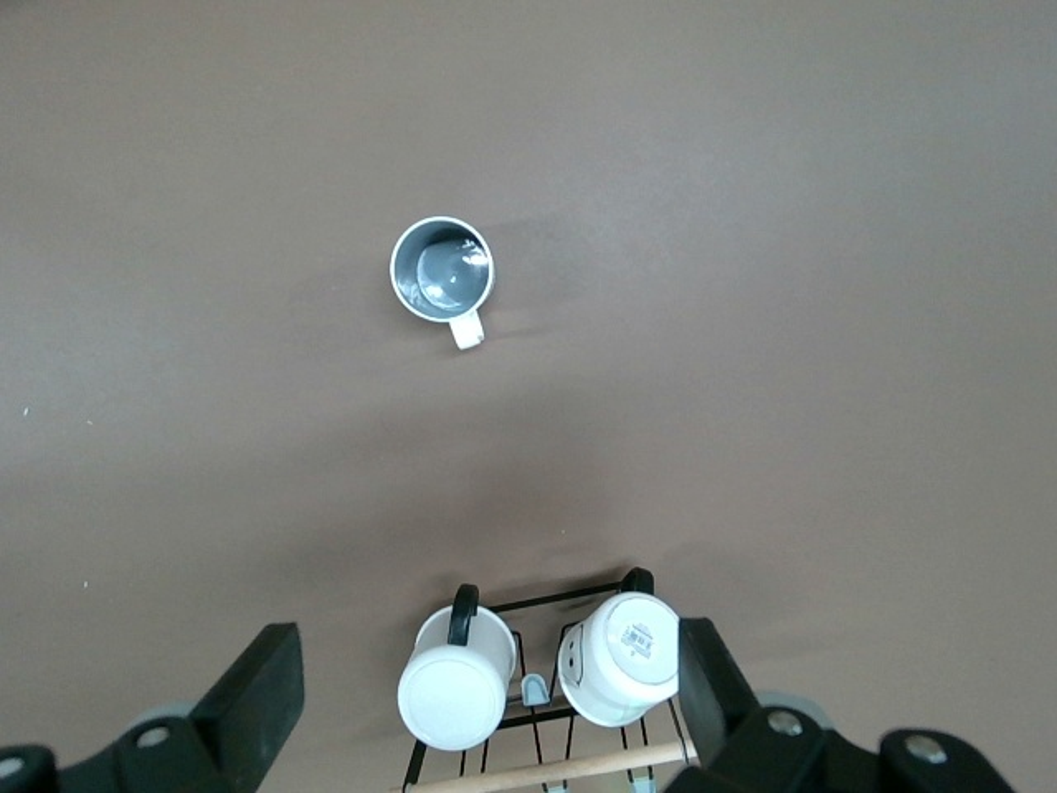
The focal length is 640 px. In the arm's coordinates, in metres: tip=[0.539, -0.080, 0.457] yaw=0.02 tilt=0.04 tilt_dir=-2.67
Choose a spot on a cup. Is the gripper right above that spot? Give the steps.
Cup: at (618, 660)
Going straight down, the gripper lands at: (532, 398)
Offset right in the image ≈ 0.069 m
Offset up in the image ≈ -0.190 m
Image right, in the arm's axes = (cos(yaw), sin(yaw)) = (cos(0.02), sin(0.02)) = (1.000, 0.020)
Image up, in the arm's axes = (-sin(yaw), cos(yaw)) = (-0.020, 1.000)
Move = offset right * image right + offset up * image up = 0.069 * (1.000, 0.020) + (-0.190) * (-0.020, 1.000) = (0.073, -0.189) m
Goal = tip + move = (0.539, -0.080) + (0.073, -0.189) = (0.612, -0.269) m
Length of the move = sqrt(0.073^2 + (-0.189)^2) = 0.203 m
Lined up (within 0.02 m)? 0.203 >= 0.02, so no
